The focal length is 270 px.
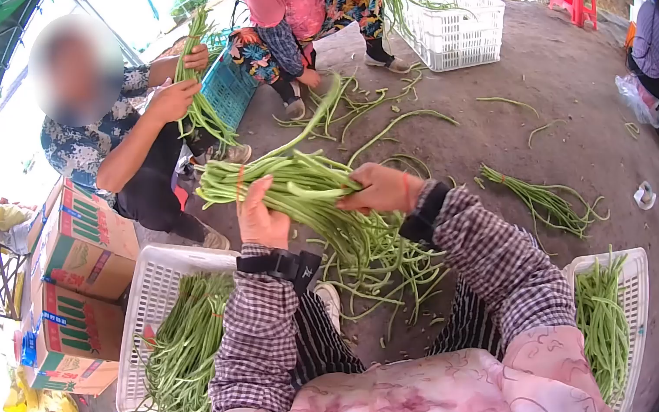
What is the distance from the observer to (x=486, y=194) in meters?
0.742

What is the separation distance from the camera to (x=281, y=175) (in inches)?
15.24

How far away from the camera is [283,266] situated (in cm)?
32.9

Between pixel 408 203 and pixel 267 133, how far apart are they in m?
0.921

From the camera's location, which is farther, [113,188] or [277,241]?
[113,188]

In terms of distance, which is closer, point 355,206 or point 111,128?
point 355,206

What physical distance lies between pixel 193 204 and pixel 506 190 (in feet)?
4.003

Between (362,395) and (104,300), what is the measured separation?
4.356ft

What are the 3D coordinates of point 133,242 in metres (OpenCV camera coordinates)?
(-0.950, 0.180, 1.042)

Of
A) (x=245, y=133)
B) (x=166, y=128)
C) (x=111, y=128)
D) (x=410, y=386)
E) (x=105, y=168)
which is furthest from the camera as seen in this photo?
(x=245, y=133)

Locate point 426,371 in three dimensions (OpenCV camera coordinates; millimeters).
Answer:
(126, 203, 271)

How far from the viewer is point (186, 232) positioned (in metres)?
0.771

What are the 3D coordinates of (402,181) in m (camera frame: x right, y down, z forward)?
(0.092, -0.031, 0.328)

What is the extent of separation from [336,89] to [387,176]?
900mm

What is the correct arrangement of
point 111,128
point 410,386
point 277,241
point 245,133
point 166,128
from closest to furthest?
1. point 410,386
2. point 277,241
3. point 111,128
4. point 166,128
5. point 245,133

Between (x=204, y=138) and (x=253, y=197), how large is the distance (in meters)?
0.793

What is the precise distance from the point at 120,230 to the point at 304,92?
3.662 ft

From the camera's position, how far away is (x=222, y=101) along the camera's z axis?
107.6cm

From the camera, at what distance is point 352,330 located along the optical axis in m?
0.701

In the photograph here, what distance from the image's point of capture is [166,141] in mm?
767

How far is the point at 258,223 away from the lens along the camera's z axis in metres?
0.332

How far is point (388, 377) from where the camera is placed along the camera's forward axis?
0.969 feet
